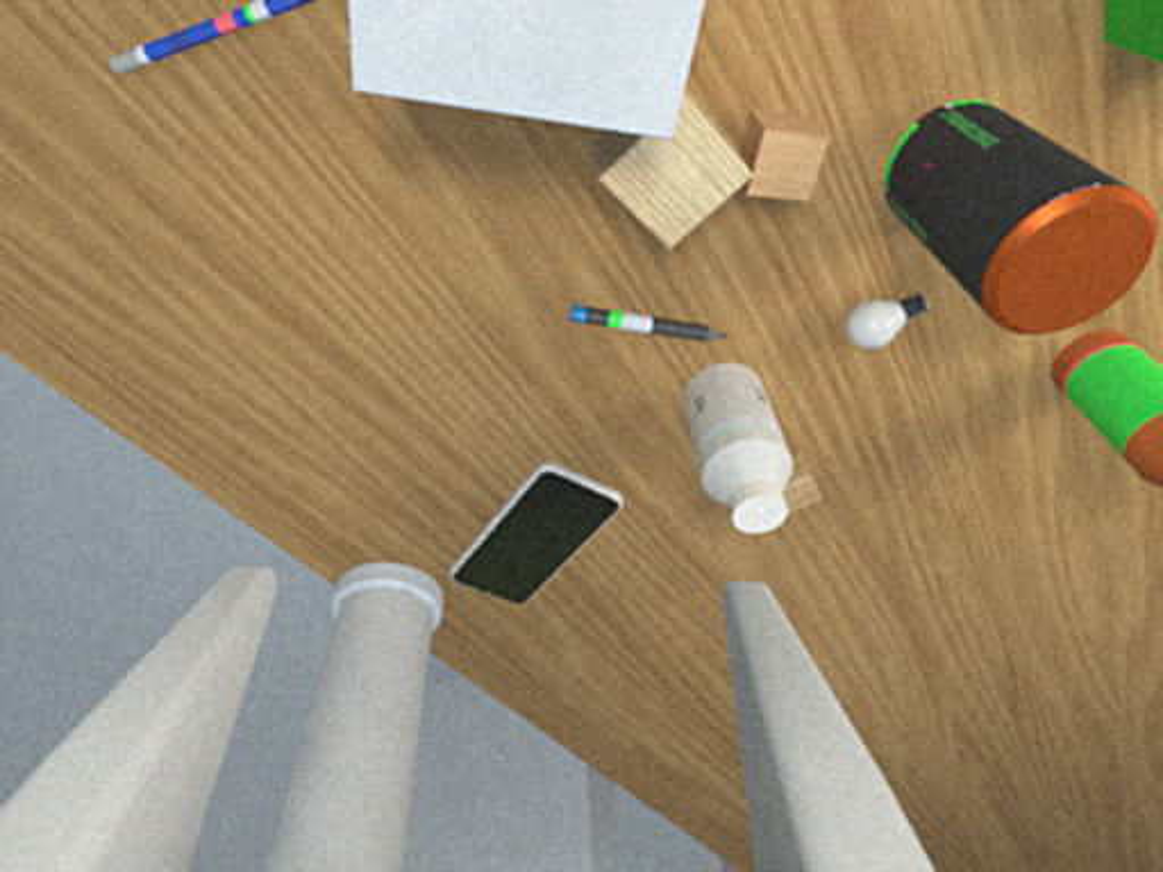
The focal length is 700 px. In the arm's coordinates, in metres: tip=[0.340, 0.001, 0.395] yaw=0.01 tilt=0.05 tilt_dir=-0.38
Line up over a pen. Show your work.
Pen: pixel (643, 323)
Where the gripper would land: (530, 84)
Gap right in the picture ≈ 0.067 m
Gap up in the picture ≈ -0.128 m
Picture right, in the arm's axes = (cos(yaw), sin(yaw)) = (cos(0.01), sin(0.01)) = (1.000, 0.010)
Picture up, in the arm's axes = (-sin(yaw), cos(yaw)) = (-0.010, 1.000)
Move = gap right · picture right + gap up · picture up = 0.067 · (1.000, 0.010) + (-0.128) · (-0.010, 1.000) = (0.068, -0.127) m
Target = tip + move = (0.340, 0.001) + (0.068, -0.127) = (0.408, -0.126) m
Distance to move = √(0.068² + (-0.127)²) = 0.144 m
Already lined up (within 0.02 m)? 0.144 ≥ 0.02, so no
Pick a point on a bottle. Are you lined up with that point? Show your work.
Bottle: pixel (739, 446)
Where the gripper would land: (530, 84)
Gap right in the picture ≈ 0.117 m
Gap up in the picture ≈ -0.166 m
Picture right, in the arm's axes = (cos(yaw), sin(yaw)) = (cos(0.01), sin(0.01)) = (1.000, 0.010)
Picture up, in the arm's axes = (-sin(yaw), cos(yaw)) = (-0.010, 1.000)
Move = gap right · picture right + gap up · picture up = 0.117 · (1.000, 0.010) + (-0.166) · (-0.010, 1.000) = (0.119, -0.165) m
Target = tip + move = (0.340, 0.001) + (0.119, -0.165) = (0.459, -0.164) m
Distance to move = √(0.119² + (-0.165)²) = 0.203 m
Lined up (within 0.02 m)? 0.203 ≥ 0.02, so no
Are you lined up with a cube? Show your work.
Cube: pixel (673, 171)
Where the gripper would land: (530, 84)
Gap right in the picture ≈ 0.066 m
Gap up in the picture ≈ -0.022 m
Picture right, in the arm's axes = (cos(yaw), sin(yaw)) = (cos(0.01), sin(0.01)) = (1.000, 0.010)
Picture up, in the arm's axes = (-sin(yaw), cos(yaw)) = (-0.010, 1.000)
Move = gap right · picture right + gap up · picture up = 0.066 · (1.000, 0.010) + (-0.022) · (-0.010, 1.000) = (0.066, -0.021) m
Target = tip + move = (0.340, 0.001) + (0.066, -0.021) = (0.406, -0.020) m
Distance to move = √(0.066² + (-0.021)²) = 0.069 m
Lined up (within 0.02 m)? 0.069 ≥ 0.02, so no
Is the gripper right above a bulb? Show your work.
Bulb: pixel (882, 319)
Where the gripper would land: (530, 84)
Gap right in the picture ≈ 0.203 m
Gap up in the picture ≈ -0.114 m
Picture right, in the arm's axes = (cos(yaw), sin(yaw)) = (cos(0.01), sin(0.01)) = (1.000, 0.010)
Picture up, in the arm's axes = (-sin(yaw), cos(yaw)) = (-0.010, 1.000)
Move = gap right · picture right + gap up · picture up = 0.203 · (1.000, 0.010) + (-0.114) · (-0.010, 1.000) = (0.204, -0.112) m
Target = tip + move = (0.340, 0.001) + (0.204, -0.112) = (0.544, -0.111) m
Distance to move = √(0.204² + (-0.112)²) = 0.233 m
Lined up (within 0.02 m)? 0.233 ≥ 0.02, so no
